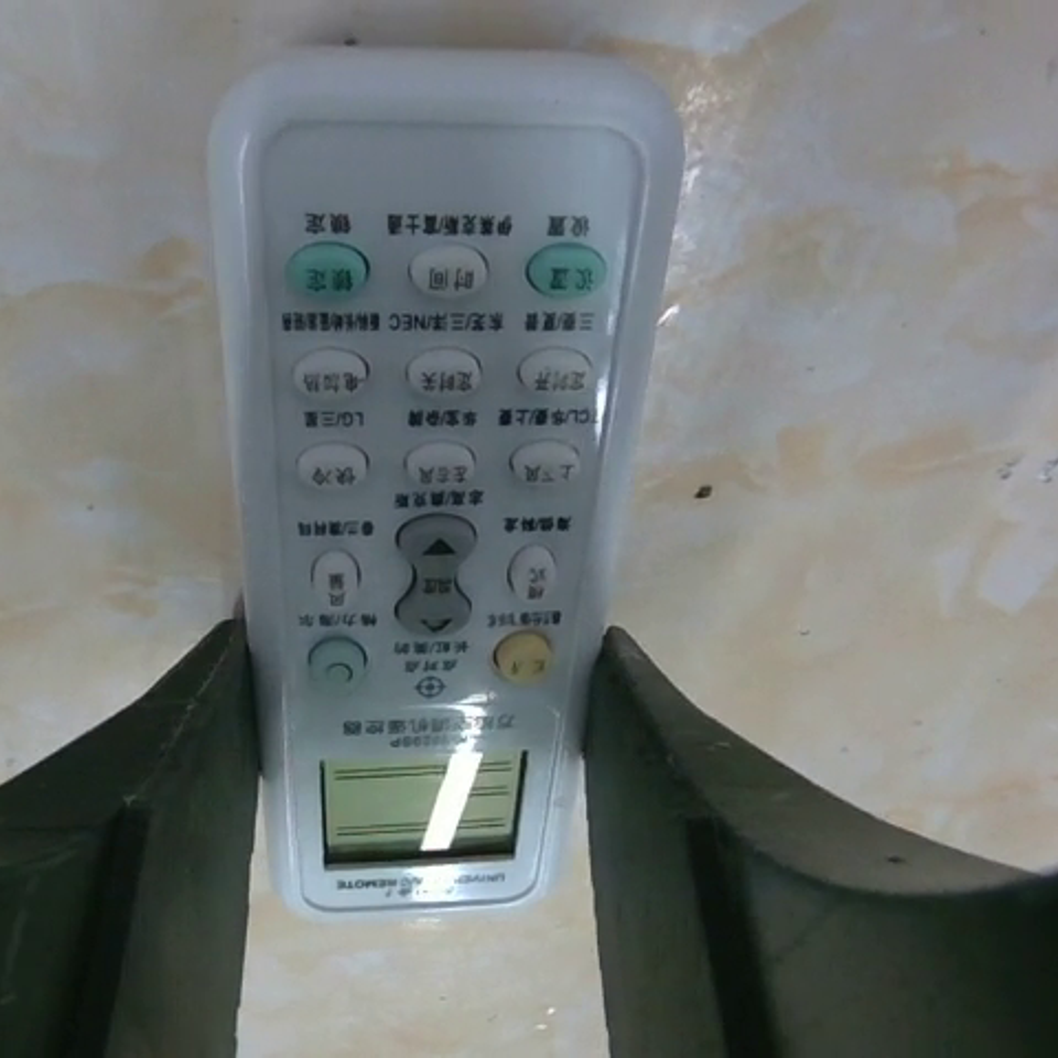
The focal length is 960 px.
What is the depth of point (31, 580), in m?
0.142
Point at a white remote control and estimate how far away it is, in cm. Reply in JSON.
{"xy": [448, 181], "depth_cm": 9.9}
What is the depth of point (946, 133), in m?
0.118
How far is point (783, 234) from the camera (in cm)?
12.4
